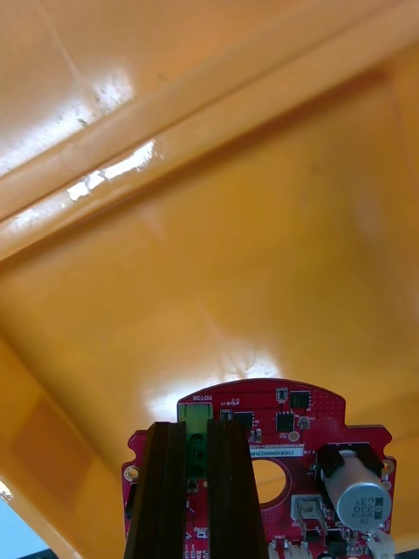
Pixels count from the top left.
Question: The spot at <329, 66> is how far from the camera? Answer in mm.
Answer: 128 millimeters

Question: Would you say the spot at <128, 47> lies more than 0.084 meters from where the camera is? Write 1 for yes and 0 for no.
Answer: 1

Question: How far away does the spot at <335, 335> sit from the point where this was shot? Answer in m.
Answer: 0.246 meters

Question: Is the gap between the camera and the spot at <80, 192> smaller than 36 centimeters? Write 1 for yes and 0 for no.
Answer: 1

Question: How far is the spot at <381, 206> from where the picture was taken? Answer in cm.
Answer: 21.1 centimeters

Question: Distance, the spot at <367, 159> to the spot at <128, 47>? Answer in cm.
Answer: 15.0 centimeters

